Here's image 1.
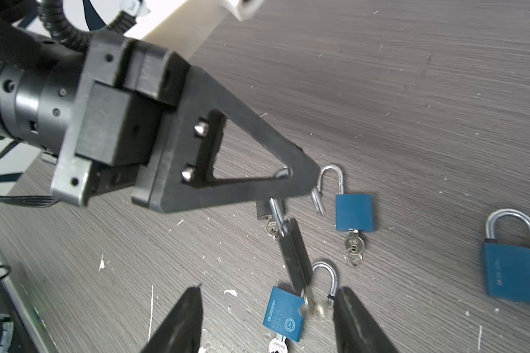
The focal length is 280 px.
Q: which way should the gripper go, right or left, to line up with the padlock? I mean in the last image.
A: Right.
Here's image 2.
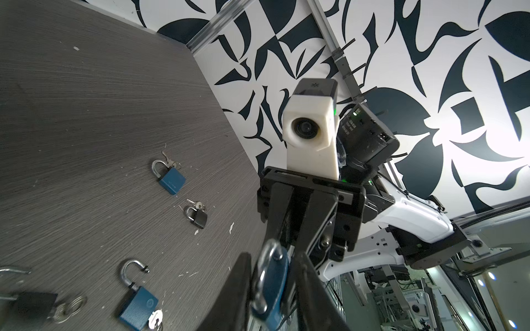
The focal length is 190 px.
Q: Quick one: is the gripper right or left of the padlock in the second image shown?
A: Right.
